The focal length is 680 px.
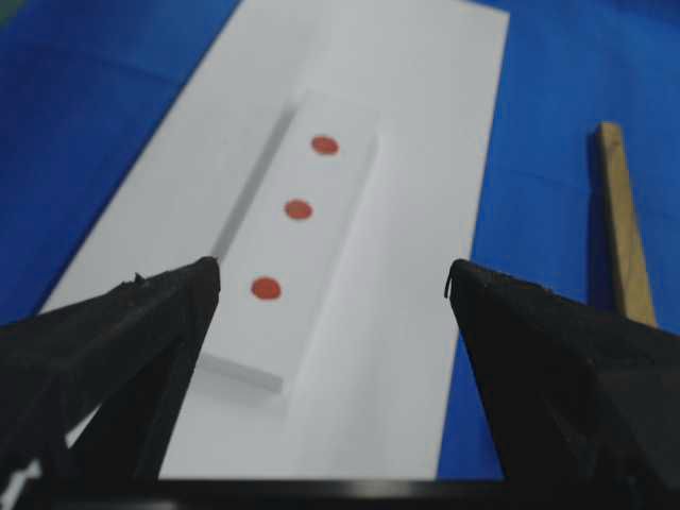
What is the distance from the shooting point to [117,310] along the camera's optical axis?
12.0cm

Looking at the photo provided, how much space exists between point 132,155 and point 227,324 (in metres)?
0.15

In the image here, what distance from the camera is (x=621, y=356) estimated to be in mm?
97

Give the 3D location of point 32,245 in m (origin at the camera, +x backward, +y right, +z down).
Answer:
(-0.390, -0.171, -0.003)

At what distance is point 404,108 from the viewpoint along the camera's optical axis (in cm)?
50.5

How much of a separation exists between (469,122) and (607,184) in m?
0.11

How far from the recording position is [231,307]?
36.0 cm

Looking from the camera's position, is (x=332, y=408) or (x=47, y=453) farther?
(x=332, y=408)

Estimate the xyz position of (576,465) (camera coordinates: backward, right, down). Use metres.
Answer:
(-0.120, 0.044, 0.038)

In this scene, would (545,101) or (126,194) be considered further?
(545,101)

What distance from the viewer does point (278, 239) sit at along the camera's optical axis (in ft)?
1.29

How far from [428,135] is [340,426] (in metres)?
0.24

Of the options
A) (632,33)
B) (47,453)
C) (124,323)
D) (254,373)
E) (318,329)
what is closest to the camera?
(47,453)

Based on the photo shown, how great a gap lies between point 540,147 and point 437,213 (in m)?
0.12

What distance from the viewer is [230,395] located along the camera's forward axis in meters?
0.35

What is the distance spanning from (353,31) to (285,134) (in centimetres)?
15.6

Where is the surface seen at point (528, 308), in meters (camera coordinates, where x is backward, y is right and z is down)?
(-0.120, 0.035, 0.010)

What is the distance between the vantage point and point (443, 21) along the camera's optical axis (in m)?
0.58

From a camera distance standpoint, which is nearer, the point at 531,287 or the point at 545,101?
the point at 531,287

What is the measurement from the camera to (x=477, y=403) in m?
0.37

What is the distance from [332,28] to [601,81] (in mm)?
233

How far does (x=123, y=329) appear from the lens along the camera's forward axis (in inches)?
4.37

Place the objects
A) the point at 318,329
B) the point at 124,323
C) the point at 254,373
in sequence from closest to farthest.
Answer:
1. the point at 124,323
2. the point at 254,373
3. the point at 318,329
